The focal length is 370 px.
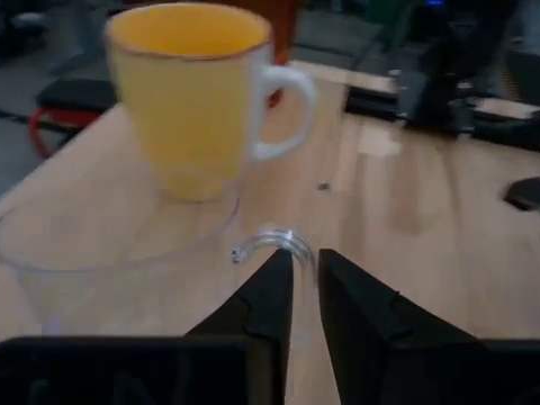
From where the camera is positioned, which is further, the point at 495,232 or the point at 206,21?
the point at 495,232

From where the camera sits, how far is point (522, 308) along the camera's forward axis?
379mm

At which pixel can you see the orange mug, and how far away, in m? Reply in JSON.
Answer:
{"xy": [192, 96], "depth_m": 0.181}

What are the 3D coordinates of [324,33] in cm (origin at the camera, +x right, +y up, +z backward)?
(47.4, 147.0, -315.8)

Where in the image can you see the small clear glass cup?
[118,253]

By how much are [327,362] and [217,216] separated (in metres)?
0.183

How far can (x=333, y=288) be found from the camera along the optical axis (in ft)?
0.282

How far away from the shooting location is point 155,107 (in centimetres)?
19.2

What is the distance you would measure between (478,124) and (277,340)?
0.687 m

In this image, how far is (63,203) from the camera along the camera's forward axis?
0.793 feet

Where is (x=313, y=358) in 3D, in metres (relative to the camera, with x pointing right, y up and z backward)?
(0.040, -0.142, -0.330)

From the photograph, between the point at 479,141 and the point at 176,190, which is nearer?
the point at 176,190

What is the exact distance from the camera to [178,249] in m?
0.222

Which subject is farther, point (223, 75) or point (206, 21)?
point (206, 21)

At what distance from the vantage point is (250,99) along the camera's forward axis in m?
0.197

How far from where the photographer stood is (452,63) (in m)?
0.548

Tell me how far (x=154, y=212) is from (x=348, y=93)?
546 mm

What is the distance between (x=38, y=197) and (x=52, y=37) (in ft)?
11.694

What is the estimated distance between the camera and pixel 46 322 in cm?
18.8
